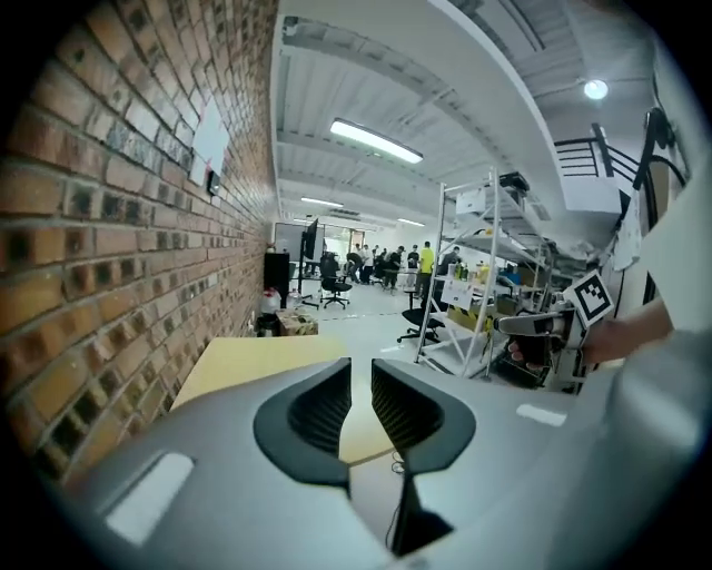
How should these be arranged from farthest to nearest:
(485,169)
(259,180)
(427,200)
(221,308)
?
(427,200), (485,169), (259,180), (221,308)

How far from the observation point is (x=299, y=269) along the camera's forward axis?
3.165m

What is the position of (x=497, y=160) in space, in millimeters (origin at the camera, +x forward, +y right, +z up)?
(1725, 2030, 1724)

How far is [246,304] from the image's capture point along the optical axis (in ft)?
4.470

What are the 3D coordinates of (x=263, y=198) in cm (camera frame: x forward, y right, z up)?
(182.2, -120.1, 100.0)

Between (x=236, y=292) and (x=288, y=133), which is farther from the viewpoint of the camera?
(x=288, y=133)

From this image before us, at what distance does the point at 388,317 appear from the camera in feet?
10.288

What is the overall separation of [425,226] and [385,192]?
1761 millimetres

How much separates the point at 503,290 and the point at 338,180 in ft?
13.048

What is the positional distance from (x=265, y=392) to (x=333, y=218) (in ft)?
16.031

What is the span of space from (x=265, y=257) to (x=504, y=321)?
9.523ft

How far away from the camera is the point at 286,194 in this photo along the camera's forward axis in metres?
4.105

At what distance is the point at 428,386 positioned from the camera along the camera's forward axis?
0.068 metres

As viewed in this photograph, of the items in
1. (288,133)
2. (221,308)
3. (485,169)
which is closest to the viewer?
(221,308)

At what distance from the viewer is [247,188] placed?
1072mm

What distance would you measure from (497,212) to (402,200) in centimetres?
376.6

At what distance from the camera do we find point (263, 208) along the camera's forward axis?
1923 millimetres

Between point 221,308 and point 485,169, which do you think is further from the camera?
point 485,169

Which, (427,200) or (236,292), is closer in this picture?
(236,292)

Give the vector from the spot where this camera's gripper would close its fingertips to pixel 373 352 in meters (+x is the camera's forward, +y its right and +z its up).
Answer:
(1.859, 0.167, -0.860)

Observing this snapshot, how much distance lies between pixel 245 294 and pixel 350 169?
3184mm

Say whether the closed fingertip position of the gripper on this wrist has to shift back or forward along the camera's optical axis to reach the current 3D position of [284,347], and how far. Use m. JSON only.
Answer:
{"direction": "forward", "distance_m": 0.556}

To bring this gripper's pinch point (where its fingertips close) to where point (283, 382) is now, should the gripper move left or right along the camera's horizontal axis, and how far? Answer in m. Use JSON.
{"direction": "left", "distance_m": 0.047}

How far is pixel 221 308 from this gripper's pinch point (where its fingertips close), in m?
1.005

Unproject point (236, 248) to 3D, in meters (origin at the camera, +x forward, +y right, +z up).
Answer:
(1.007, -0.851, 0.206)

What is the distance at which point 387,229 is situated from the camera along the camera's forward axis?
16.072ft

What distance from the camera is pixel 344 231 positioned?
15.056ft
